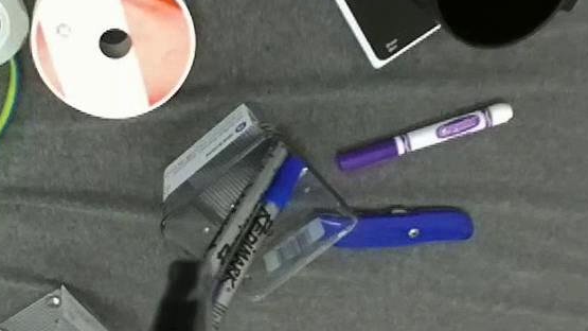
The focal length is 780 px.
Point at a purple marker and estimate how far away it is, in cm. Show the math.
Location: (371, 154)
Opposite edges: (337, 164), (512, 110)
Span in pixels = √((512 - 337)² + (164 - 110)²) = 183 px
Real span ≈ 14.3 cm
Distance from the camera = focal length · real span / span in pixels = 780 · 14.3 / 183 = 61.0 cm
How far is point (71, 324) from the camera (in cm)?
60.2
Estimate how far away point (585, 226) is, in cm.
69.4
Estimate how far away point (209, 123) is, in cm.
55.4
